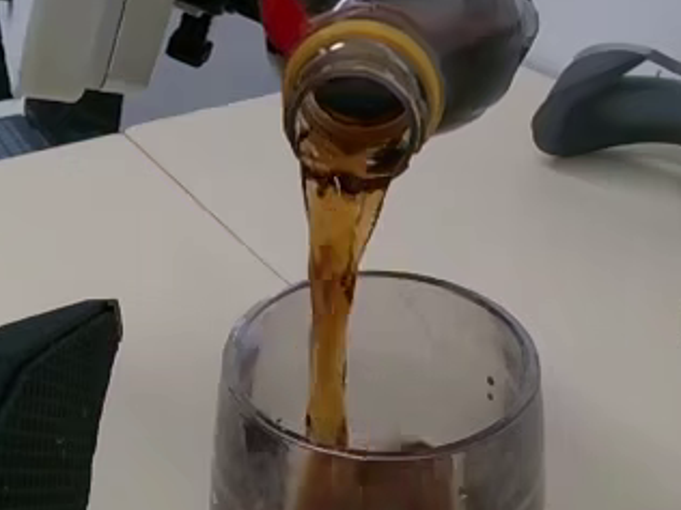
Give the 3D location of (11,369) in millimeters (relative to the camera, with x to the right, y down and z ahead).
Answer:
(-29, 10, 73)

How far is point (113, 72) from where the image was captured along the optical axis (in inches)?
6.36

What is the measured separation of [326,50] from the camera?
148 millimetres

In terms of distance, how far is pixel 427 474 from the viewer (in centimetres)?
14.8

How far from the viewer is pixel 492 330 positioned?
17.3cm

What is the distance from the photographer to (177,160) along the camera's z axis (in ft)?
2.202

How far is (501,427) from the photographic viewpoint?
156 mm

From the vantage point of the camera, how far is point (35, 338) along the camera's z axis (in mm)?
80

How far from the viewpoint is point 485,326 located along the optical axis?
17.4cm

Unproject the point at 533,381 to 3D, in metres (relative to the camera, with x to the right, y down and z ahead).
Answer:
(0.037, 0.024, 0.164)

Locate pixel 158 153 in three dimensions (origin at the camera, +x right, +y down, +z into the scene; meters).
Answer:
(-0.147, -0.082, 0.680)

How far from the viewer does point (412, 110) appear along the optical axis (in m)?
0.148
